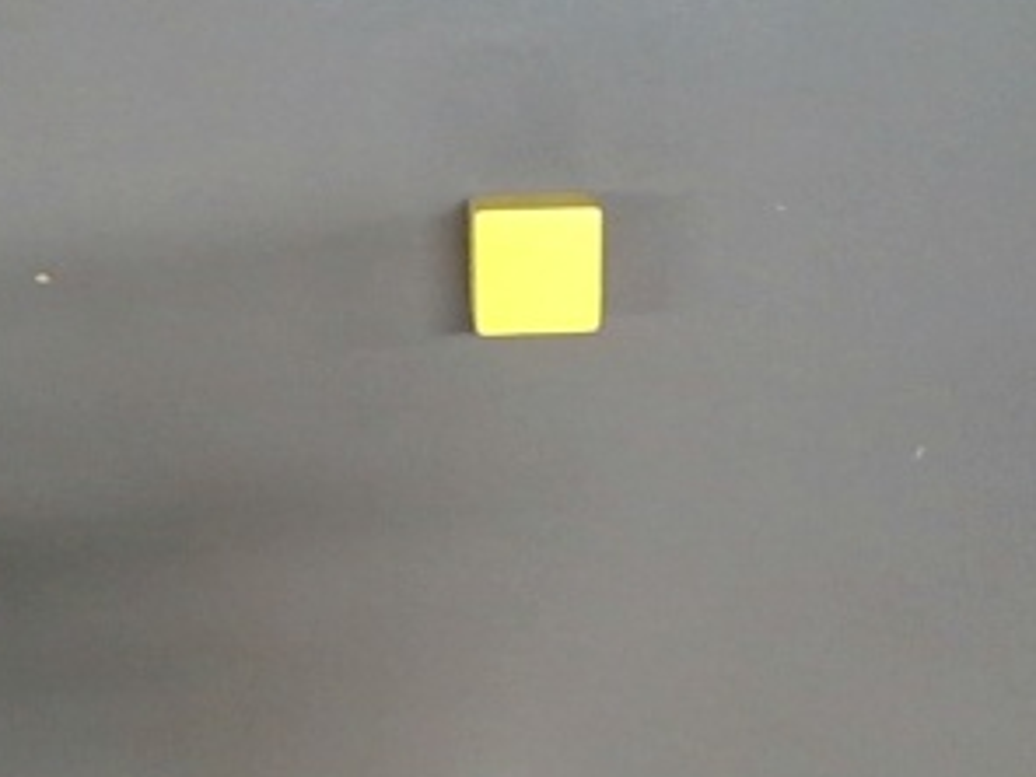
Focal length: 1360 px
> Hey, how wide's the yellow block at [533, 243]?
About 51 mm.
